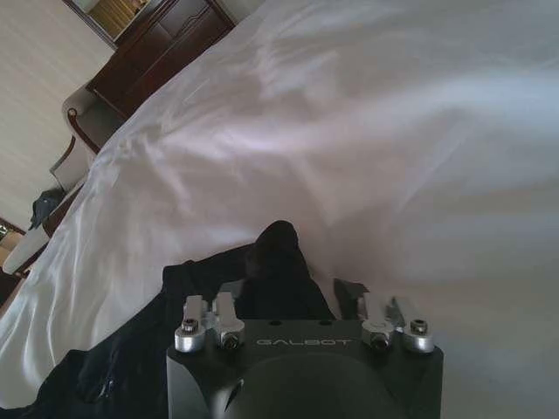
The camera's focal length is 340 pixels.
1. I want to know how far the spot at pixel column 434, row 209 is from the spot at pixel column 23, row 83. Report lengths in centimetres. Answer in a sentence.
Taking depth into account, the spot at pixel column 434, row 209 and the spot at pixel column 23, row 83 are 372.0 cm apart.
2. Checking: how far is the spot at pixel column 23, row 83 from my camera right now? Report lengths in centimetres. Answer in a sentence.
Along the camera's viewing axis, the spot at pixel column 23, row 83 is 291.9 cm out.
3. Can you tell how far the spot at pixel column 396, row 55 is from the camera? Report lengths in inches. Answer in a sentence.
The depth of the spot at pixel column 396, row 55 is 10.1 in.
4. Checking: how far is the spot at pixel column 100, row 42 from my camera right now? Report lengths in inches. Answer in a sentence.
The spot at pixel column 100, row 42 lies at roughly 110.1 in from the camera.
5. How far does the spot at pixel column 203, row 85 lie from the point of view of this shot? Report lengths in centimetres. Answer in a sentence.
The spot at pixel column 203, row 85 is at a depth of 70.9 cm.
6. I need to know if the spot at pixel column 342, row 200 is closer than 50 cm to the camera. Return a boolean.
True
